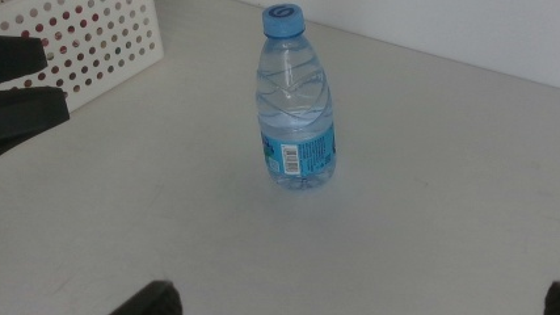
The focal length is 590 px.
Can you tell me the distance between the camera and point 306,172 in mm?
523

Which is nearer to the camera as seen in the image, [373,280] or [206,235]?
[373,280]

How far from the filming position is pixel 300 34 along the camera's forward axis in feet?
1.53

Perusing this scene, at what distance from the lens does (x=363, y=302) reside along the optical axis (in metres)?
0.45

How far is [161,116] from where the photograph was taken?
0.67 metres

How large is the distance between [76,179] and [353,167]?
0.27 metres

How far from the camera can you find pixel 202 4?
2.912ft

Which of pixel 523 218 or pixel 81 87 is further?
pixel 81 87

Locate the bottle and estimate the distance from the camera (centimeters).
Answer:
(297, 103), 48.3 centimeters

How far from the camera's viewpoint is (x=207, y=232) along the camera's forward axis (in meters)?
0.52

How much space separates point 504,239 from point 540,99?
0.710 feet

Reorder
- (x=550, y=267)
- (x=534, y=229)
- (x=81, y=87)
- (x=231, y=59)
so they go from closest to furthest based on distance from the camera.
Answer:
(x=550, y=267), (x=534, y=229), (x=81, y=87), (x=231, y=59)

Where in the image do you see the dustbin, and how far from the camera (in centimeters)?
(62, 5), 62.1 centimeters

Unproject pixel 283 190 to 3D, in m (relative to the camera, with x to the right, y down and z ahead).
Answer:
(0.004, 0.031, 0.553)

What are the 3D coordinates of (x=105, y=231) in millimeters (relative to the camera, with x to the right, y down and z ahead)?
(-152, 65, 536)

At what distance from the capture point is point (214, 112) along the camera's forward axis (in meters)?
0.67

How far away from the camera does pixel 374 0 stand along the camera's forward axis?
2.375 ft

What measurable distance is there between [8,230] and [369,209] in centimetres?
32.0

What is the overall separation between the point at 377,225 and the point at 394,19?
1.047 feet
